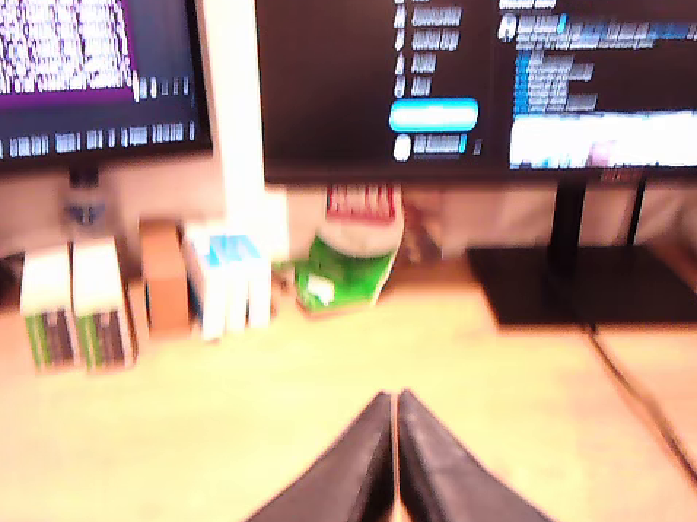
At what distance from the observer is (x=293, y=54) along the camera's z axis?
48.1 centimetres

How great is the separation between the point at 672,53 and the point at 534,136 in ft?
0.37

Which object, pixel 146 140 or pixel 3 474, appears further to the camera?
pixel 146 140

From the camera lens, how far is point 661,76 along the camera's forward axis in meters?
0.48

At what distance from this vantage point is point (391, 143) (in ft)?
1.64

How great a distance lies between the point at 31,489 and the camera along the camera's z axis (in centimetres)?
29.6

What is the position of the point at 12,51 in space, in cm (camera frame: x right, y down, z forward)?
(-23.1, -14.4, 47.0)

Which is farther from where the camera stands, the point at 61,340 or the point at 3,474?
the point at 61,340

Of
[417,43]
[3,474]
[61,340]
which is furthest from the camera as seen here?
[417,43]

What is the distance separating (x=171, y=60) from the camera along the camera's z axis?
529mm

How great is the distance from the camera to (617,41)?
47.1cm

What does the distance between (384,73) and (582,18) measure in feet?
0.48

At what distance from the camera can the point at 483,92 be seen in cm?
48.5

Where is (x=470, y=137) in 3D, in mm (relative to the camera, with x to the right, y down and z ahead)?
(92, -93, 496)

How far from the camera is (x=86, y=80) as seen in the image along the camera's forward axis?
50.2 centimetres

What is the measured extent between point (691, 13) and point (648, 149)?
0.10 meters

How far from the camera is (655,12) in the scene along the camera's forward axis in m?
0.46

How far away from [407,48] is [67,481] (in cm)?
35.0

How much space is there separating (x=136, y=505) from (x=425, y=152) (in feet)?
1.06

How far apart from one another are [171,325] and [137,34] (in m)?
0.23

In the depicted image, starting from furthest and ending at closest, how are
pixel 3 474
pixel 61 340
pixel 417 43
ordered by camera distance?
pixel 417 43, pixel 61 340, pixel 3 474

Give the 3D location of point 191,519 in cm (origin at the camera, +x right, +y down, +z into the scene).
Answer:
(-6.5, 10.7, 27.5)
